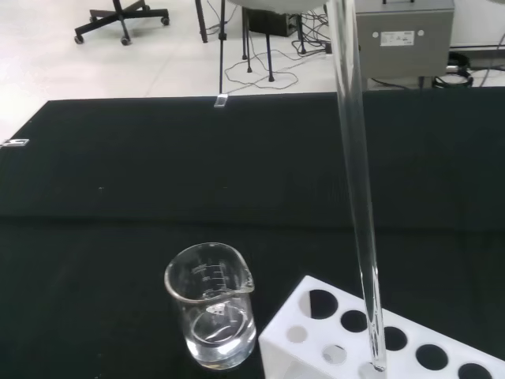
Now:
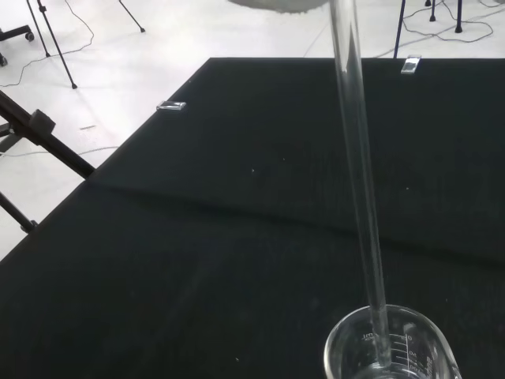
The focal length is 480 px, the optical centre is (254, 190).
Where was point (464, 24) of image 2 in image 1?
[275, 74]
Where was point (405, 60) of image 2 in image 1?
[217, 97]
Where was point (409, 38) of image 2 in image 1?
[232, 87]
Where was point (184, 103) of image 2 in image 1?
[27, 140]
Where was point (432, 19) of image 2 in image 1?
[249, 70]
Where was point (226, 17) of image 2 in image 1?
[55, 69]
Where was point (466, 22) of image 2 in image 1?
[277, 72]
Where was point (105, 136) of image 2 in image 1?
out of view
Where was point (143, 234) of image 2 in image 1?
[1, 250]
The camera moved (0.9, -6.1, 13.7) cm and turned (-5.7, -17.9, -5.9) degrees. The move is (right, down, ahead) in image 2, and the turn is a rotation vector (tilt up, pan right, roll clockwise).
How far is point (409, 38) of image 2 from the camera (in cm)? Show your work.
Match in image 1: (232, 87)
Lens distortion: small
With the camera's turn undone = (232, 87) rotated by (5.7, 17.9, 5.9) degrees = (401, 37)
Shift in x = 401 - 409 = -8 px, too small to triangulate
Estimated depth: about 233.4 cm
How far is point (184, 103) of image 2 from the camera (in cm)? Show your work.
Match in image 1: (27, 140)
Lens distortion: small
With the camera's turn undone = (27, 140) rotated by (5.7, 17.9, 5.9) degrees = (197, 83)
Shift in y = 83 - 103 = -20 px
Pixels from centre = 83 - 190 = -107 px
Depth = (focal length * move down - pixels from centre * move ahead) / shift = (480 * (-6.1) - (-107) * 13.7) / (-20) = (-2928 - (-1465.9)) / (-20) = -1462.1 / (-20) = 73.1 cm
